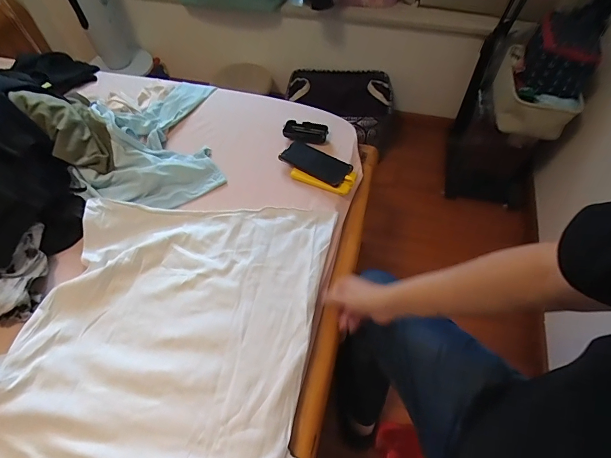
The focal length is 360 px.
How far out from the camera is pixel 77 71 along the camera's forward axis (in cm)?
104.5

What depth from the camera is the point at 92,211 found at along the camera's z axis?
0.741 metres

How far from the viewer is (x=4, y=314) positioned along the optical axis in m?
0.617

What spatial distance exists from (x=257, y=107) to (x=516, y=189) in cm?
98.8

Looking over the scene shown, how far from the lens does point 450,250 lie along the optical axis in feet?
4.456

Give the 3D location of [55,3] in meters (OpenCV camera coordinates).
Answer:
(-1.054, -0.946, 1.542)

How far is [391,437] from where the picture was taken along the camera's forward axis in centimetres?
92.0

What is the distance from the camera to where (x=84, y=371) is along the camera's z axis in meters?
0.587

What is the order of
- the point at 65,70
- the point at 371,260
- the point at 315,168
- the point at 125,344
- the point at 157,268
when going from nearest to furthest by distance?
the point at 125,344 → the point at 157,268 → the point at 315,168 → the point at 65,70 → the point at 371,260

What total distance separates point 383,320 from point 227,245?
0.340m

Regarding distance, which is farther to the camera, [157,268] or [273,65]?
[273,65]

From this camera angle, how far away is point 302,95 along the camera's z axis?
4.547ft

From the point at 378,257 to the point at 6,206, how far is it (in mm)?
1067

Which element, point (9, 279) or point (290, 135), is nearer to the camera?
point (9, 279)

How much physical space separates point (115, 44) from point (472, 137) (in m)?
1.485

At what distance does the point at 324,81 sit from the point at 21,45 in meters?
1.199

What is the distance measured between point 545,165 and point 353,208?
0.856 metres

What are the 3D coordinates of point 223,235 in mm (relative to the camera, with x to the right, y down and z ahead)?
(-170, 15, 748)

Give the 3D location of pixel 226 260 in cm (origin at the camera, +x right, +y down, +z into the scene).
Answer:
(-15.5, 6.4, 70.7)

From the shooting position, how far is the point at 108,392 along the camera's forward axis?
1.877 feet

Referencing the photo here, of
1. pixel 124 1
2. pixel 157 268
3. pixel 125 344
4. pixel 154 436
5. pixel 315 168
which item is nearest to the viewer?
pixel 154 436

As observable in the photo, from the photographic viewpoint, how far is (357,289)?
60.6 cm

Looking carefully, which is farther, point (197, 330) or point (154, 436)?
point (197, 330)
